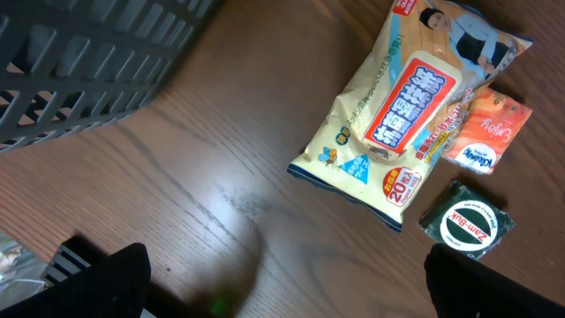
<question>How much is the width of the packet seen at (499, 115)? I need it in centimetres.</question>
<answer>4.7 centimetres</answer>
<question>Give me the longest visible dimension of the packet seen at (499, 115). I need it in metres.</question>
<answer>0.074 metres</answer>
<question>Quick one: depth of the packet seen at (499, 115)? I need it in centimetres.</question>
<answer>26.4 centimetres</answer>
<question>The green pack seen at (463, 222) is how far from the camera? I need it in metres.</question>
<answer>0.288 metres</answer>
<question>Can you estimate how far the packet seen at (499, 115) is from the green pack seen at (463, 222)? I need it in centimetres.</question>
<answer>10.9 centimetres</answer>
